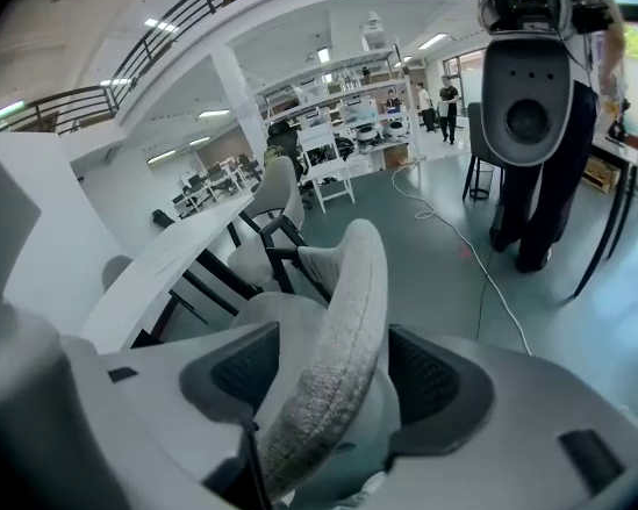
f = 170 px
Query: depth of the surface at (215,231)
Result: Approximately 40.4 centimeters.
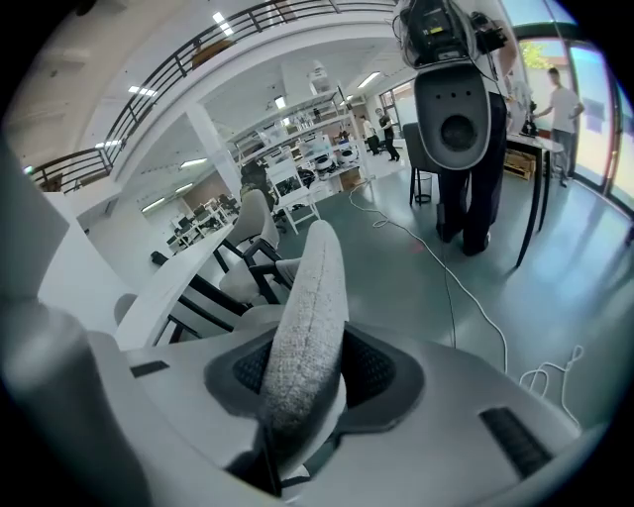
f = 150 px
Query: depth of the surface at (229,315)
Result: Approximately 127.9 centimeters.
